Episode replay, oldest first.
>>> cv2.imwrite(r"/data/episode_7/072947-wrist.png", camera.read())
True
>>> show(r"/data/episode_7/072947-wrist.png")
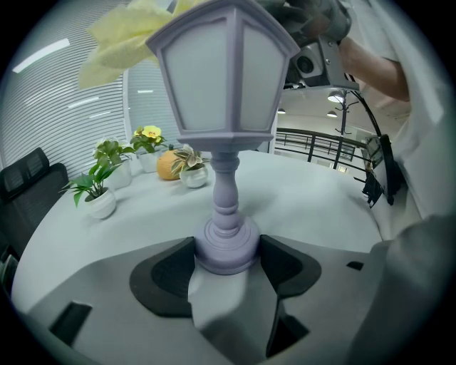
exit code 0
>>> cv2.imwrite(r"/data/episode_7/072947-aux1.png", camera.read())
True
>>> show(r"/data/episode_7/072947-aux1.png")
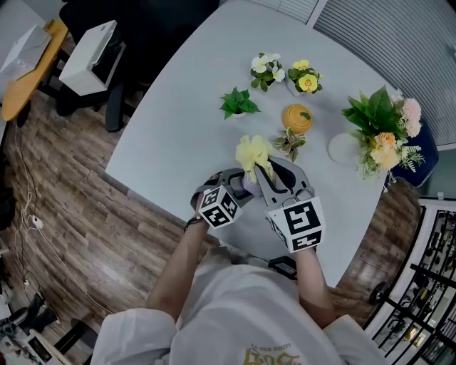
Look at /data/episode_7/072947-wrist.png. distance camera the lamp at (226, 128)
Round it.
5 centimeters.
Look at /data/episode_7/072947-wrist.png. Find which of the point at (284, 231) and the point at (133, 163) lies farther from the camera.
The point at (133, 163).
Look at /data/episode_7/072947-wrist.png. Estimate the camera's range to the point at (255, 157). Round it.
47 centimeters.
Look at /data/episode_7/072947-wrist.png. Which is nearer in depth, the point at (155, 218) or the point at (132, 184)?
The point at (155, 218).
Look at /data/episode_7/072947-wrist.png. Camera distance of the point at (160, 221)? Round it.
14 centimeters.
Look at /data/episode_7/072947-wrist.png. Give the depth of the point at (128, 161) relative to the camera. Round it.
26 centimeters.
